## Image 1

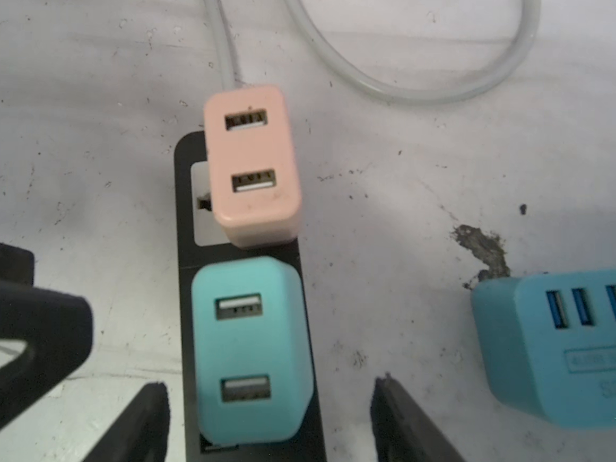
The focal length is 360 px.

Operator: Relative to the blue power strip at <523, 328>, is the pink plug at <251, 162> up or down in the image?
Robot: Up.
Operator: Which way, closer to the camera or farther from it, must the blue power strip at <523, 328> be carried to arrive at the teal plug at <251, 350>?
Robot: Closer.
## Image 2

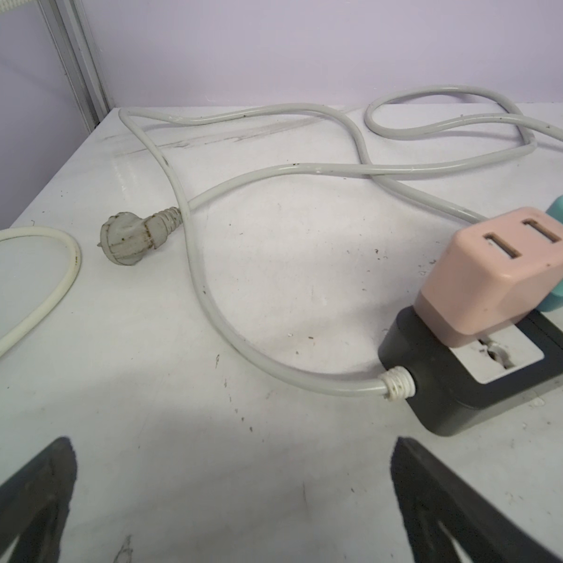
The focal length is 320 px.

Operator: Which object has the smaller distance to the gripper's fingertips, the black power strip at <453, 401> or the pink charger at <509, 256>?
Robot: The black power strip.
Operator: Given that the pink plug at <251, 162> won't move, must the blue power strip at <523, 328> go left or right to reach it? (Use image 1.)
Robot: Left.
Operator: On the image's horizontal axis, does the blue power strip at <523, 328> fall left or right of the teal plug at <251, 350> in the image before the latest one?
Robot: Right.
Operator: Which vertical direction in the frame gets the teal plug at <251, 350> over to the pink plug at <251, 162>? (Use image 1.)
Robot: Up.
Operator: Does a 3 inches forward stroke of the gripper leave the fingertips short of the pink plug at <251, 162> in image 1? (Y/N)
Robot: N.
